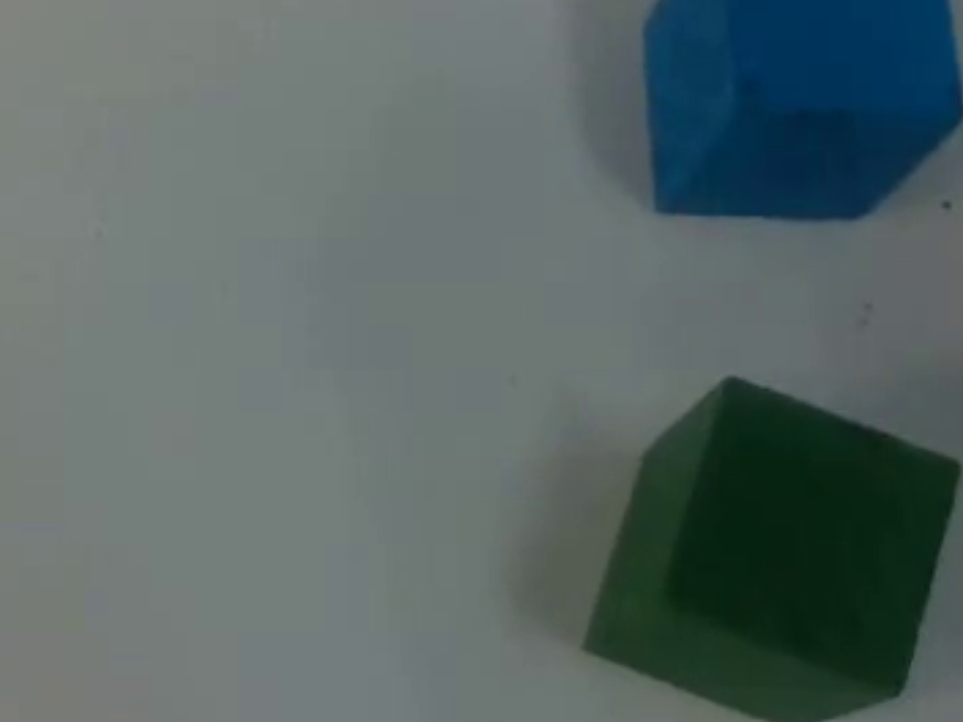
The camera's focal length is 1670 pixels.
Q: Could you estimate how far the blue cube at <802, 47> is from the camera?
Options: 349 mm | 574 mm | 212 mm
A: 349 mm
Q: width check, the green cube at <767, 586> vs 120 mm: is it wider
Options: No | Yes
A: No
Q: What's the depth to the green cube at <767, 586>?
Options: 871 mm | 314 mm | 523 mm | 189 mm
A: 314 mm
